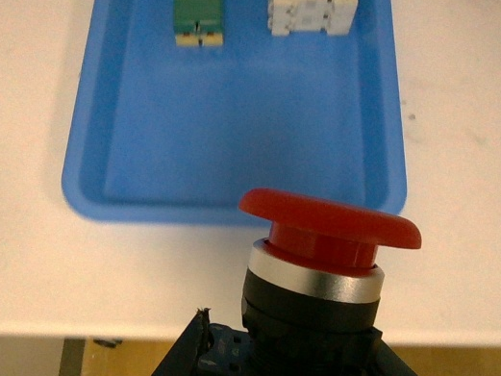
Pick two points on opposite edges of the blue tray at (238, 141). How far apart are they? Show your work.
Physical span ≈ 26.0 cm
Edge pixels: (74, 112), (399, 112)
Span in pixels = 399 − 74 = 325 px
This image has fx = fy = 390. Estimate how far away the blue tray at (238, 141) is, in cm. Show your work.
Depth = focal length × physical span ÷ span in pixels = 390 × 26.0 ÷ 325 = 31.2 cm
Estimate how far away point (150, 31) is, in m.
0.363
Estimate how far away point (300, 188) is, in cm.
31.9
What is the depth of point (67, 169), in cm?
29.2
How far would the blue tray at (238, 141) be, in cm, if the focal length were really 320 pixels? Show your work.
Depth = focal length × physical span ÷ span in pixels = 320 × 26.0 ÷ 325 = 25.6 cm
